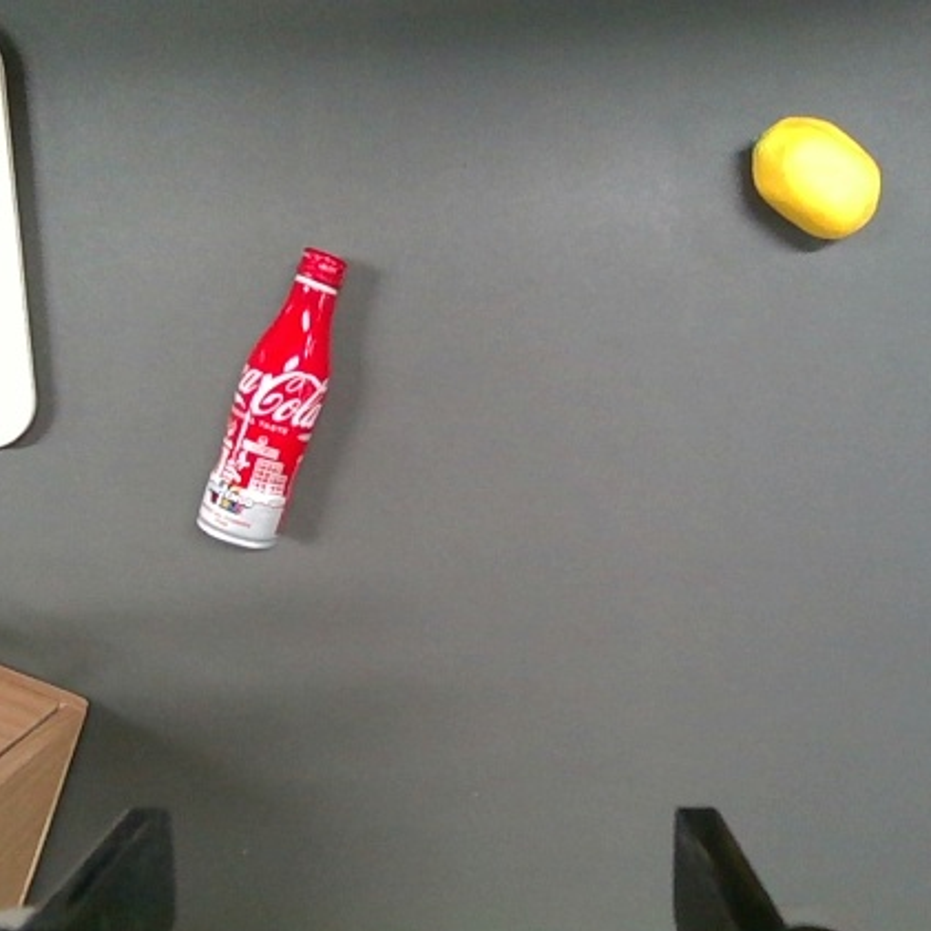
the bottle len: 7.3 inches
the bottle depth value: 20.1 inches
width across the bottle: 2.0 inches
